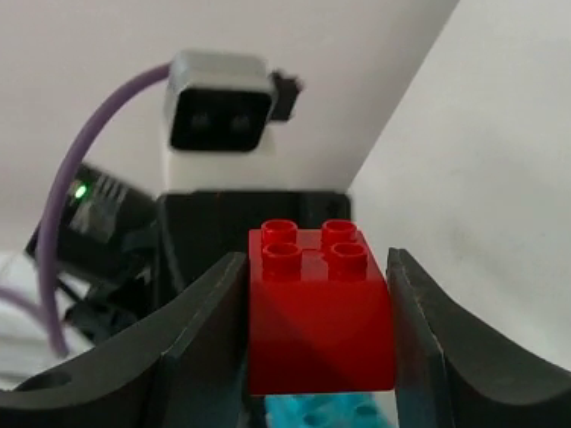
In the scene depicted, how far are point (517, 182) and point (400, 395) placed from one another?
0.36m

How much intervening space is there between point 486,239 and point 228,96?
26.5cm

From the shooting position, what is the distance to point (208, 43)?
72.1 cm

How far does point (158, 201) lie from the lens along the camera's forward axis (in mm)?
250

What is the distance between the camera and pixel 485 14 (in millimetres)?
594

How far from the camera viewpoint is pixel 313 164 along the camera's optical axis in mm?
802

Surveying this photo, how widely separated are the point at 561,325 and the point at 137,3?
57.3 cm

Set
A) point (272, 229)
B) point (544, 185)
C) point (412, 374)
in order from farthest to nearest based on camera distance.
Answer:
point (544, 185) > point (272, 229) > point (412, 374)

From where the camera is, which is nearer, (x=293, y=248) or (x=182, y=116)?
(x=293, y=248)

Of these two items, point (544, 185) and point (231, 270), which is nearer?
point (231, 270)

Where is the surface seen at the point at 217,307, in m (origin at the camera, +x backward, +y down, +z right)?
(-0.109, 0.016, -0.012)

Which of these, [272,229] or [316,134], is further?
[316,134]

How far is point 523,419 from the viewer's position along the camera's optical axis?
0.04 meters

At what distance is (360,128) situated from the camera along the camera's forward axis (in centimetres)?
79.0

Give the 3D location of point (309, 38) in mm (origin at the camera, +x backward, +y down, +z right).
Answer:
(-734, -217, 30)

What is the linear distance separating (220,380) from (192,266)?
0.13 m

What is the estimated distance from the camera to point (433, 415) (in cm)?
7.3

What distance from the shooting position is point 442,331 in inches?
3.59

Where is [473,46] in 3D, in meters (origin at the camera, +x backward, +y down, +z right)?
(-0.591, -0.171, 0.191)

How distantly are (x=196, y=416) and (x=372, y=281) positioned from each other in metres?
0.05

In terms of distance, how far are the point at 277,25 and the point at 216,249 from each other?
53.4 centimetres

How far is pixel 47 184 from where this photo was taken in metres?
0.77

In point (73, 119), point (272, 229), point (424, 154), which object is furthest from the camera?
point (73, 119)
